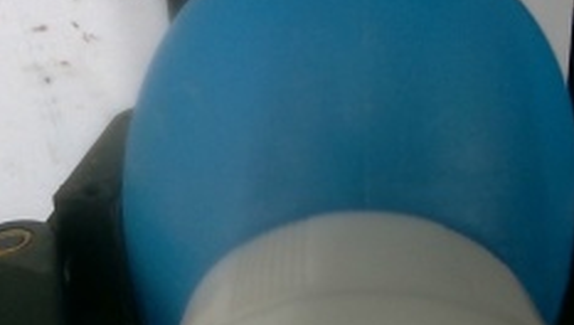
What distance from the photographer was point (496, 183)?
0.070 meters

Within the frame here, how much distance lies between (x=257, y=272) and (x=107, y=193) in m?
0.034

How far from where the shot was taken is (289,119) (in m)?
0.067

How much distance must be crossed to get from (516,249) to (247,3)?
0.157 ft

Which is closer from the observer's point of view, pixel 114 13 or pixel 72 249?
pixel 72 249

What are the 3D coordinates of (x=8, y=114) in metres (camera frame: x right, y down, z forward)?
(-0.177, -0.030, 0.329)

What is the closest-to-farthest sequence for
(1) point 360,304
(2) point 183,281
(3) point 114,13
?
(1) point 360,304
(2) point 183,281
(3) point 114,13

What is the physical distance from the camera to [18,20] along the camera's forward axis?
0.981 ft

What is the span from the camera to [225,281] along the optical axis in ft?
0.188

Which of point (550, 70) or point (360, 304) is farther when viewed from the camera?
point (550, 70)

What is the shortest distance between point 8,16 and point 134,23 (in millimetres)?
77

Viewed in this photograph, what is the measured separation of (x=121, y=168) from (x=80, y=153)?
27.2cm

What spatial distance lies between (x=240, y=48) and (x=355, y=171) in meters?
0.022

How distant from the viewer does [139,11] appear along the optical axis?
28.9 centimetres

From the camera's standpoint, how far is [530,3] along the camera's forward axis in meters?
0.268

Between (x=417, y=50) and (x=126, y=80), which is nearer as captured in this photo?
(x=417, y=50)

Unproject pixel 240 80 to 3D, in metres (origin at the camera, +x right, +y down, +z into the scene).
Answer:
(-0.006, -0.011, 0.069)

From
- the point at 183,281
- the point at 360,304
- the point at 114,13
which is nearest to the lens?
the point at 360,304

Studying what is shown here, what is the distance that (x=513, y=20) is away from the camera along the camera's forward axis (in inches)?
2.84

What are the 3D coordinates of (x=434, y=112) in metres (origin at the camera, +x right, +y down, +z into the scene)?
(0.019, -0.006, 0.068)

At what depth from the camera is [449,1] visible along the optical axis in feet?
0.229

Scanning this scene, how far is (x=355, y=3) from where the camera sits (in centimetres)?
6.8

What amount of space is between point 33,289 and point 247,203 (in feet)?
0.090
